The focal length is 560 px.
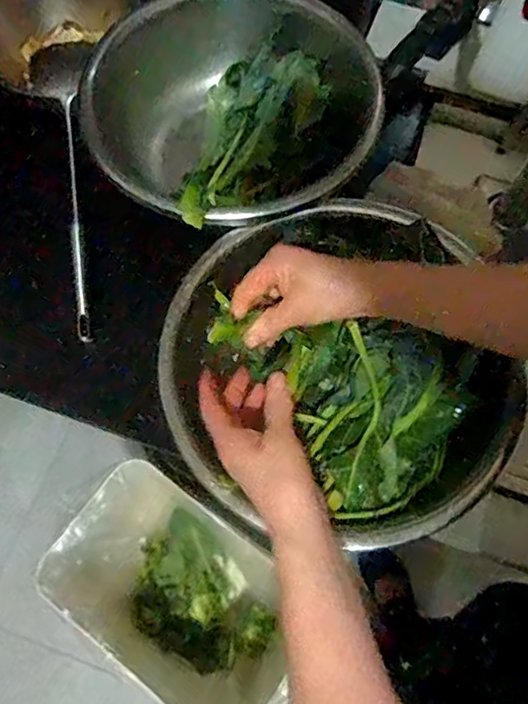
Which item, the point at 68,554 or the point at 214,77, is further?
the point at 214,77

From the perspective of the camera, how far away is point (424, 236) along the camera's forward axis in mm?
556

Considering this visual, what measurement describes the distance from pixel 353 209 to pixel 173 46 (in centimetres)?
33.6

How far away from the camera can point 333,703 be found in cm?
34.0

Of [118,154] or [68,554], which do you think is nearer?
[68,554]

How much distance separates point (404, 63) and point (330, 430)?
0.503 m

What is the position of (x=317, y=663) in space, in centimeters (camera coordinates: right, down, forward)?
(3.3, 19.0, 35.2)

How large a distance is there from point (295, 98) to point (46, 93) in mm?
304

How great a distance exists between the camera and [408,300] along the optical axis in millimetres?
438

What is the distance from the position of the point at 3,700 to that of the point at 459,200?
1.353 metres

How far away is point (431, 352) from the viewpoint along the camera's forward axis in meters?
0.530

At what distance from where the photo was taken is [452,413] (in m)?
0.523

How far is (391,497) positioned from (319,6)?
556mm

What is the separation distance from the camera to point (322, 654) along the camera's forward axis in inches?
13.95

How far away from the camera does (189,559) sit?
763 millimetres

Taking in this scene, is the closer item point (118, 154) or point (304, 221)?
point (304, 221)

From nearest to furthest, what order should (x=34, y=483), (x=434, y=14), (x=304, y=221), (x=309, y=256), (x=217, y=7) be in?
(x=309, y=256) → (x=304, y=221) → (x=217, y=7) → (x=434, y=14) → (x=34, y=483)

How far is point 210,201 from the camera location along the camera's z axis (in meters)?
0.548

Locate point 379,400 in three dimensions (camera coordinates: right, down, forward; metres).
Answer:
(0.106, 0.044, 0.520)

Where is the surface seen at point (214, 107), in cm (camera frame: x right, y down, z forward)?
(-6.5, -32.0, 71.7)

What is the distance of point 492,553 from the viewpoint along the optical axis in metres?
0.566

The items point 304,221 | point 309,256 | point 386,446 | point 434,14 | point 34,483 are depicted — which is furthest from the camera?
point 34,483

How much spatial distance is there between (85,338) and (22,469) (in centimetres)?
91.0
